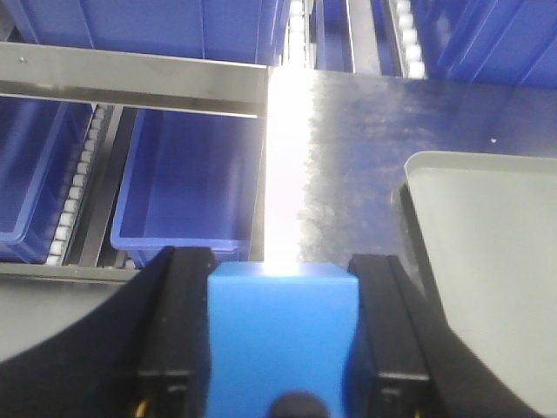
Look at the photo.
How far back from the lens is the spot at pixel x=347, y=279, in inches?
3.7 inches

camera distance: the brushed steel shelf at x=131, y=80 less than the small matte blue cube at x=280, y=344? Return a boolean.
False

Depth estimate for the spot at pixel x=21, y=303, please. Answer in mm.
1068 millimeters

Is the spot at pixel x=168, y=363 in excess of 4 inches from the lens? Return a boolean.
False

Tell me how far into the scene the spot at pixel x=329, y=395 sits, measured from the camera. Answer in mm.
90 millimeters

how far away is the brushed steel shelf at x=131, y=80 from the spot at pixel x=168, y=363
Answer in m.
0.557 meters

